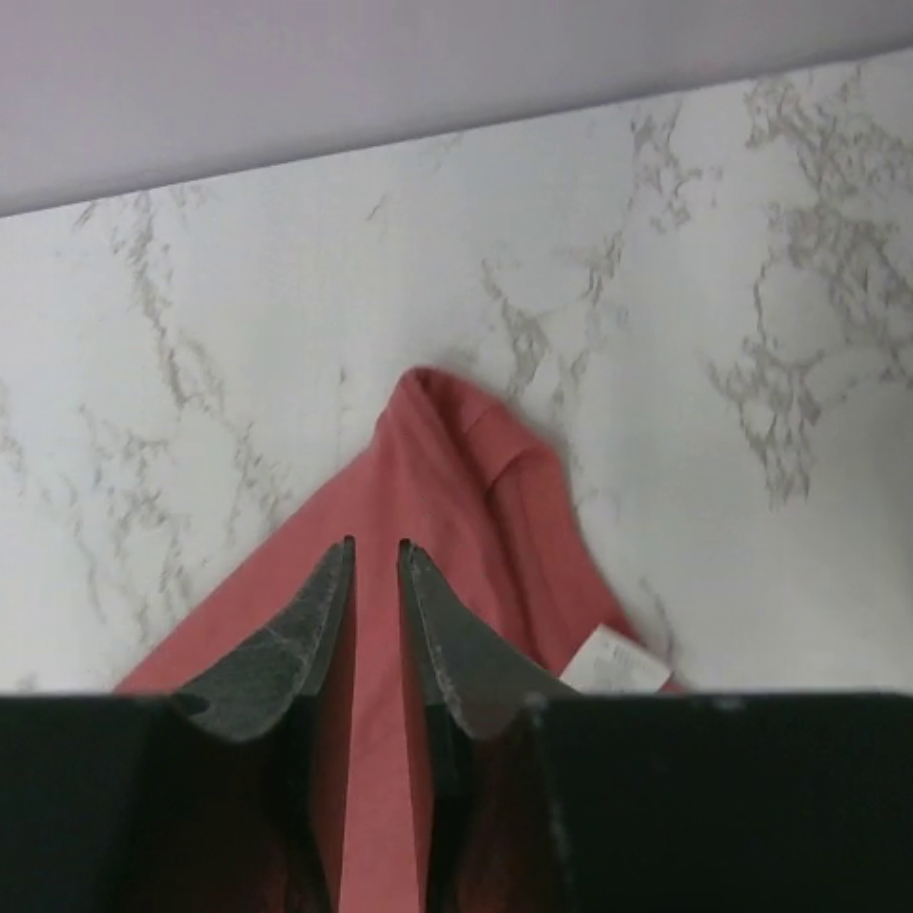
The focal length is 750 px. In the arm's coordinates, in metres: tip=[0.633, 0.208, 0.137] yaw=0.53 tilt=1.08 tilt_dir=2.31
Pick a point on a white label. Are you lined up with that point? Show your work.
White label: at (617, 660)
Going straight down, the gripper lands at: (493, 572)
Error right in the picture ≈ 0.037 m
Error up in the picture ≈ -0.028 m
Picture right, in the arm's axes = (cos(yaw), sin(yaw)) = (cos(0.53), sin(0.53)) = (0.863, 0.506)
Picture up, in the arm's axes = (-sin(yaw), cos(yaw)) = (-0.506, 0.863)
Move = error right × picture right + error up × picture up = 0.037 × (0.863, 0.506) + (-0.028) × (-0.506, 0.863) = (0.046, -0.005) m
New position = tip + move = (0.633, 0.208) + (0.046, -0.005) = (0.679, 0.203) m
Length of the move = √(0.046² + (-0.005)²) = 0.046 m
Lined up (within 0.02 m)? 0.046 ≥ 0.02, so no
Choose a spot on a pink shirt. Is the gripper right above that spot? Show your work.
Pink shirt: at (503, 495)
Going straight down, the gripper lands at: (493, 572)
Error right in the picture ≈ 0.002 m
Error up in the picture ≈ 0.025 m
Picture right, in the arm's axes = (cos(yaw), sin(yaw)) = (cos(0.53), sin(0.53)) = (0.863, 0.506)
Picture up, in the arm's axes = (-sin(yaw), cos(yaw)) = (-0.506, 0.863)
Move = error right × picture right + error up × picture up = 0.002 × (0.863, 0.506) + 0.025 × (-0.506, 0.863) = (-0.011, 0.023) m
New position = tip + move = (0.633, 0.208) + (-0.011, 0.023) = (0.622, 0.231) m
Length of the move = √((-0.011)² + 0.023²) = 0.025 m
Lined up (within 0.02 m)? 0.025 ≥ 0.02, so no
